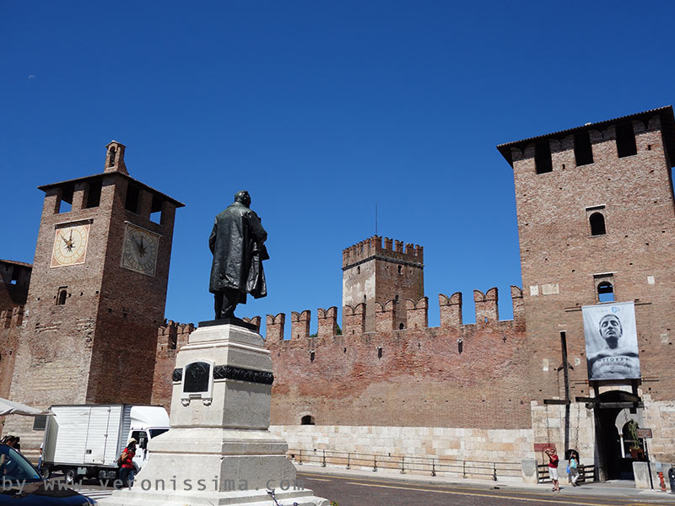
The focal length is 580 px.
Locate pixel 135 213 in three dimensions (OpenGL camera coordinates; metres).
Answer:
(-9.49, 1.84, -27.71)

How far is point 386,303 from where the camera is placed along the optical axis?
2301 cm

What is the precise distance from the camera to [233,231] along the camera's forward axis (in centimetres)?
741

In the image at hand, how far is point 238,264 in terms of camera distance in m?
7.24

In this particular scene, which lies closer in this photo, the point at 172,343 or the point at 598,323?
the point at 598,323

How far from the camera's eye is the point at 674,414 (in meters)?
15.8

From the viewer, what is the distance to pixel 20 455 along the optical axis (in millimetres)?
5793

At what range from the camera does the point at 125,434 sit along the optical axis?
16.3 meters

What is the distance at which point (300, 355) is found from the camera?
79.2ft

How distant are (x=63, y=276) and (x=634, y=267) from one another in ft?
76.9

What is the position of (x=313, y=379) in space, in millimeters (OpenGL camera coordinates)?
(-962, -5106, -23530)

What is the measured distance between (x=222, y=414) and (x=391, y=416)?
15.7 m

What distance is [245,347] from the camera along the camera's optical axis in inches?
267

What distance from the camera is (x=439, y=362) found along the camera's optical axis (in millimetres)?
20480

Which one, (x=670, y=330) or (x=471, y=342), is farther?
(x=471, y=342)

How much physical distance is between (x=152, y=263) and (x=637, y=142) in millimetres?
21125

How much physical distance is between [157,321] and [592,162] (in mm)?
20131

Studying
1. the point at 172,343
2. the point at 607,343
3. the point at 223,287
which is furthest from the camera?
the point at 172,343

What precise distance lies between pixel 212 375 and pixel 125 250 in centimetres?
2203

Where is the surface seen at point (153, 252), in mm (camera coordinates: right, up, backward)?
(-8781, 18, -28226)

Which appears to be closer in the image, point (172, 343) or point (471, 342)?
point (471, 342)

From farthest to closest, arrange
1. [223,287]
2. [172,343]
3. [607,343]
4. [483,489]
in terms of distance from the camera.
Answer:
[172,343]
[607,343]
[483,489]
[223,287]

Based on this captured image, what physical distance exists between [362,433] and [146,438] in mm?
8508
